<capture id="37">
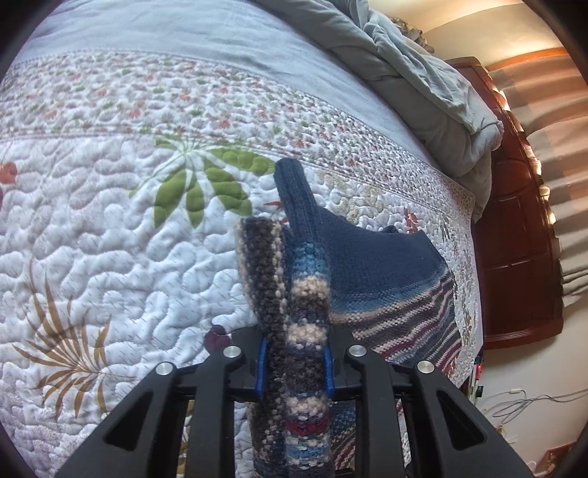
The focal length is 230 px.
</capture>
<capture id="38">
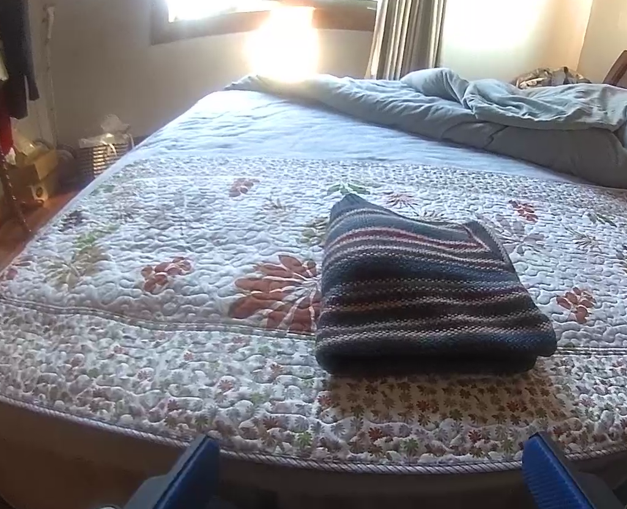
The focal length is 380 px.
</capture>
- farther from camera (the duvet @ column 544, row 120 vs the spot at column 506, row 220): The duvet @ column 544, row 120.
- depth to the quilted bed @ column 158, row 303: 469 mm.
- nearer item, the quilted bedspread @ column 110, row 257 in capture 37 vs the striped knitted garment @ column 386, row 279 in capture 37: The quilted bedspread.
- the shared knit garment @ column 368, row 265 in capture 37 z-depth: 242 mm.
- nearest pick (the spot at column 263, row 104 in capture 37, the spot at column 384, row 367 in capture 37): The spot at column 384, row 367 in capture 37.
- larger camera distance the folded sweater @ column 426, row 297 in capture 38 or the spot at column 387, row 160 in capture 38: The spot at column 387, row 160 in capture 38.
